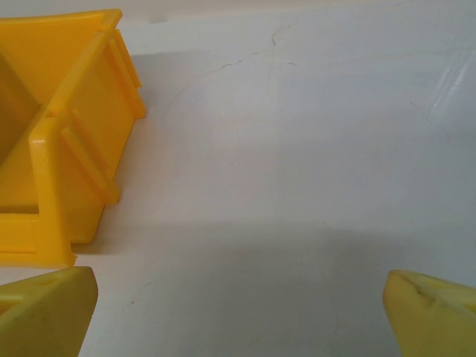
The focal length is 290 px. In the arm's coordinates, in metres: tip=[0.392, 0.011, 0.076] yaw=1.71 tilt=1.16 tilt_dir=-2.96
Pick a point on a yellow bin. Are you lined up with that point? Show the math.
Yellow bin: at (67, 141)
Where the gripper would land if lowered straight down: (251, 329)
Gap right in the image ≈ -0.087 m
Gap up in the image ≈ 0.072 m
Image right, in the arm's axes = (cos(yaw), sin(yaw)) = (cos(1.71), sin(1.71)) = (-0.139, 0.990)
Image up, in the arm's axes = (-sin(yaw), cos(yaw)) = (-0.990, -0.139)
Move = gap right · image right + gap up · image up = -0.087 · (-0.139, 0.990) + 0.072 · (-0.990, -0.139) = (-0.059, -0.096) m
Goal = tip + move = (0.392, 0.011) + (-0.059, -0.096) = (0.333, -0.085) m
Length of the move = √((-0.059)² + (-0.096)²) = 0.113 m
Lined up (within 0.02 m)? 0.113 ≥ 0.02, so no
